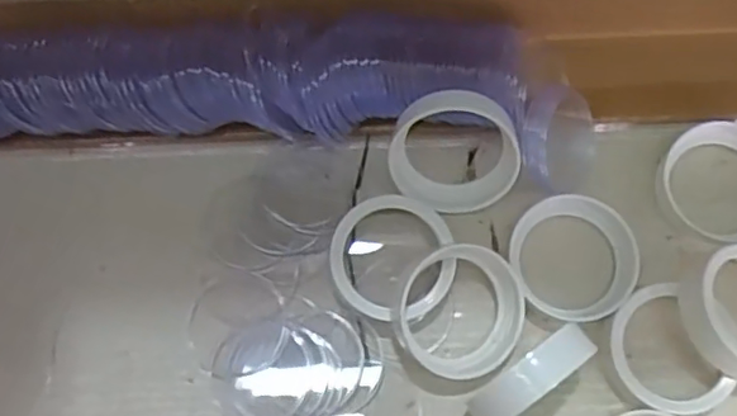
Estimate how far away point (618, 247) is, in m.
0.301
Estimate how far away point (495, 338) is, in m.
0.293
